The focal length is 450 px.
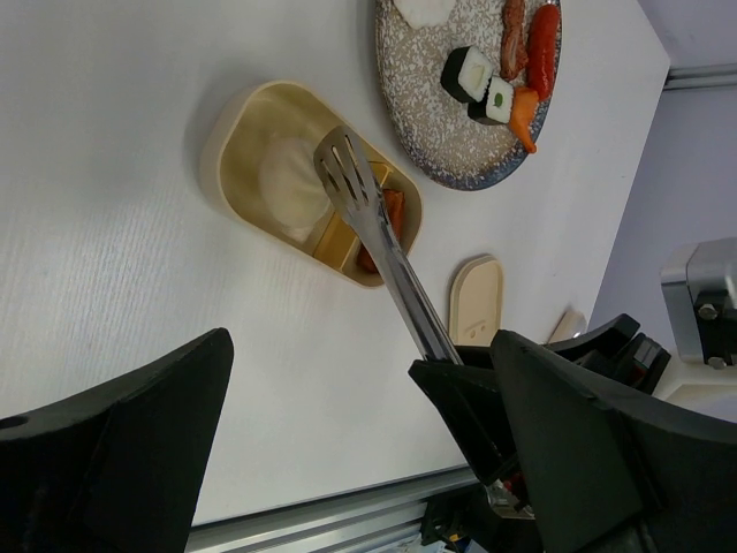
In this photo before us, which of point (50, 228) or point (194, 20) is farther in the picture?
point (194, 20)

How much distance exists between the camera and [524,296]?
0.626m

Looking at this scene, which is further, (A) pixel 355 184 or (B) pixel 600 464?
(A) pixel 355 184

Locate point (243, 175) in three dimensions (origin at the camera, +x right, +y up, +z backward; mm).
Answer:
(-92, 76, -324)

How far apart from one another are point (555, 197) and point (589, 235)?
0.138m

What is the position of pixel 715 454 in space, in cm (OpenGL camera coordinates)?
(4.3, -2.2, -5.6)

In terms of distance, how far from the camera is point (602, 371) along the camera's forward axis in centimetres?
19.6

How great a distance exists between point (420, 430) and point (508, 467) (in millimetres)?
319

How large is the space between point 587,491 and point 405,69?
1.244ft

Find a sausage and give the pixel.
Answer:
[396,212]

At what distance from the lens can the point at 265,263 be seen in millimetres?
357

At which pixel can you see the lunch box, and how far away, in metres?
[234, 122], 0.274 metres

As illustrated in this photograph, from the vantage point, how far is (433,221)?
471 millimetres

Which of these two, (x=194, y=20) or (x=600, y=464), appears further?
(x=194, y=20)

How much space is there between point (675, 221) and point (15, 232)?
0.915m

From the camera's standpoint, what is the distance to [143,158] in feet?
0.930

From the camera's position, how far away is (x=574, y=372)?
0.336ft

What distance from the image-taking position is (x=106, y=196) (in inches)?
10.85

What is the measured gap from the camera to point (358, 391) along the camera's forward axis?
46.0 centimetres
